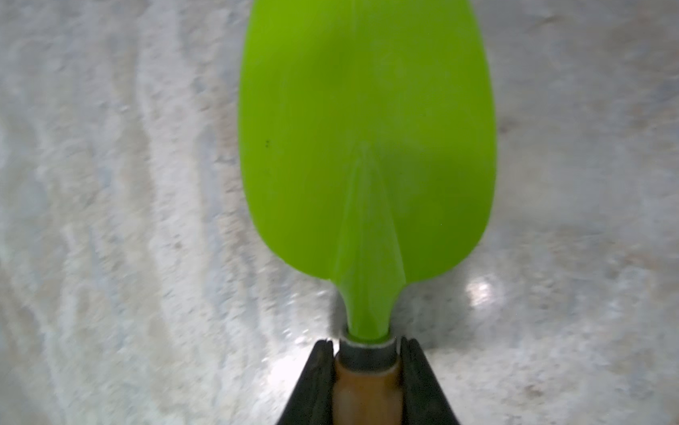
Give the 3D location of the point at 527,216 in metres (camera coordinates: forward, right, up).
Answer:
(0.081, 0.060, -0.001)

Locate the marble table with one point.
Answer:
(95, 212)

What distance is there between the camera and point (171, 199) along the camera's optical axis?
98 millimetres

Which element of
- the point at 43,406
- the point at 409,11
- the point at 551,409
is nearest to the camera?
the point at 409,11

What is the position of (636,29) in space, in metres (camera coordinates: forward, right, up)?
(0.066, 0.082, 0.047)

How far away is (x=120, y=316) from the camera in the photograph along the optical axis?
0.372ft

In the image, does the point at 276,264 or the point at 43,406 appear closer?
the point at 276,264

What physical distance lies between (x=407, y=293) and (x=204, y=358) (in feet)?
0.273

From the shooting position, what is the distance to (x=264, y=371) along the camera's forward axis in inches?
4.29

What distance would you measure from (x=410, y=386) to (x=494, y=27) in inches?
3.55

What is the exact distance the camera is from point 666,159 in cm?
7.1

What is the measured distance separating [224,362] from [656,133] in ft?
0.528

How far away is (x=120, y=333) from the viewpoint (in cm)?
11.5

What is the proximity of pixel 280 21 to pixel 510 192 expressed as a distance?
80mm

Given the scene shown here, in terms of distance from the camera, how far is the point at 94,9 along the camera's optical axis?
0.291ft

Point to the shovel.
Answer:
(365, 129)

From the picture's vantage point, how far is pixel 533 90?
7.3 centimetres

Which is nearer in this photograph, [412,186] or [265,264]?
[412,186]

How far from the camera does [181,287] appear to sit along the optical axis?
4.17 inches
